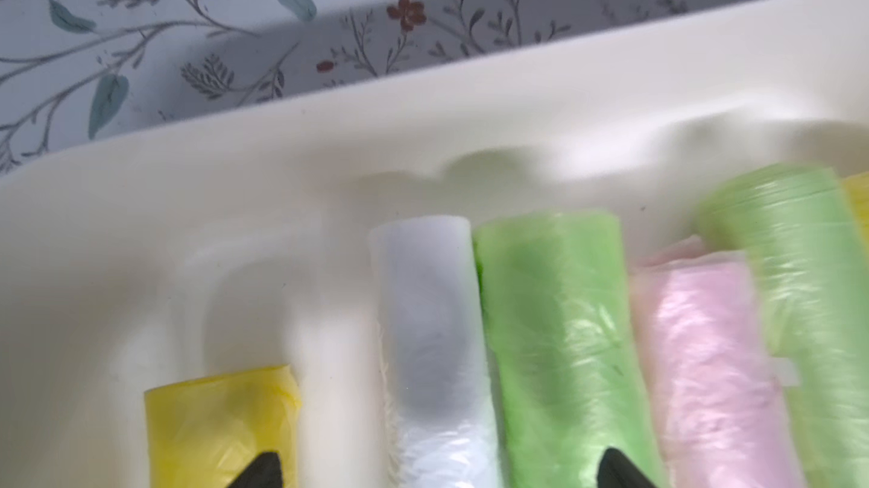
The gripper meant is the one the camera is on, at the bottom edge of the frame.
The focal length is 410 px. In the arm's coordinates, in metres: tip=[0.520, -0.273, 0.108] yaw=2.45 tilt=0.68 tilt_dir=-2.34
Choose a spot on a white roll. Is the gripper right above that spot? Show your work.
White roll: pixel (433, 357)
Spot straight below the gripper: (429, 434)
Offset right in the picture ~ 0.001 m
Offset up in the picture ~ 0.023 m
Picture right, in the arm's axes = (cos(yaw), sin(yaw)) = (cos(2.45), sin(2.45)) = (-0.770, 0.638)
Picture up, in the arm's axes = (-sin(yaw), cos(yaw)) = (-0.638, -0.770)
Move = offset right * picture right + offset up * picture up = 0.001 * (-0.770, 0.638) + 0.023 * (-0.638, -0.770) = (-0.015, -0.017) m
New position = tip + move = (0.520, -0.273) + (-0.015, -0.017) = (0.505, -0.290) m
Distance to move = sqrt((-0.015)**2 + (-0.017)**2) = 0.023 m
Lined up (within 0.02 m)? 0.023 >= 0.02, so no
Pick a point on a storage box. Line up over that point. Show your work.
Storage box: pixel (44, 268)
Spot straight below the gripper: (429, 434)
Offset right in the picture ~ -0.125 m
Offset up in the picture ~ 0.051 m
Picture right, in the arm's axes = (cos(yaw), sin(yaw)) = (cos(2.45), sin(2.45)) = (-0.770, 0.638)
Picture up, in the arm's axes = (-sin(yaw), cos(yaw)) = (-0.638, -0.770)
Move = offset right * picture right + offset up * picture up = -0.125 * (-0.770, 0.638) + 0.051 * (-0.638, -0.770) = (0.064, -0.119) m
New position = tip + move = (0.520, -0.273) + (0.064, -0.119) = (0.584, -0.392) m
Distance to move = sqrt(0.064**2 + (-0.119)**2) = 0.135 m
Lined up already (within 0.02 m)? 0.135 >= 0.02, so no
